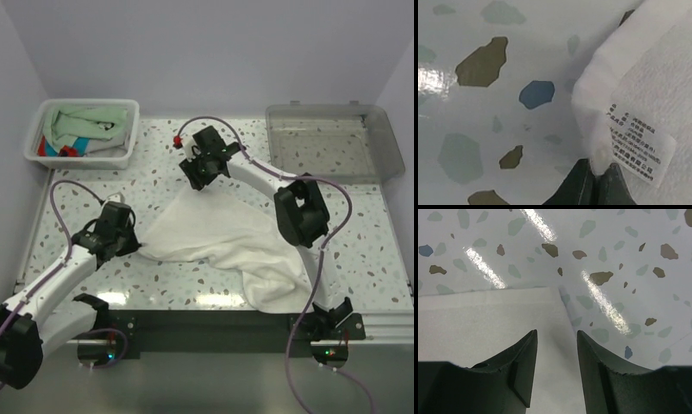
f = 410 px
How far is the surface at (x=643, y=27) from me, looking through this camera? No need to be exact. approx. 18 centimetres
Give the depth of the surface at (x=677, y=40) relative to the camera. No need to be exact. approx. 18 centimetres
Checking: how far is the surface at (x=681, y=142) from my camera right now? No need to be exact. approx. 19 centimetres
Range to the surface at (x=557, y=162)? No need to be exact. approx. 19 centimetres
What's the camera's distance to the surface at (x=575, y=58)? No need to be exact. approx. 18 centimetres
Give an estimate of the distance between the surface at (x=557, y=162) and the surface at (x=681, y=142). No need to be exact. approx. 6 centimetres
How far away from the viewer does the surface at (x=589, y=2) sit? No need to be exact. approx. 17 centimetres
